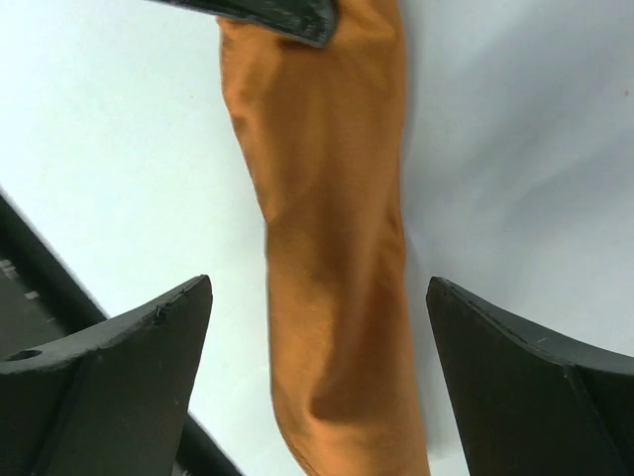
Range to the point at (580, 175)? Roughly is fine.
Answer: About 6 in
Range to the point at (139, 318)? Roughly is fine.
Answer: About 4 in
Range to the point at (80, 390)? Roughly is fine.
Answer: About 3 in
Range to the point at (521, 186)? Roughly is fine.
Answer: About 7 in
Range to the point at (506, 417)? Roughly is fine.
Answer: About 3 in
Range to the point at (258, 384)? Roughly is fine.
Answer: About 9 in
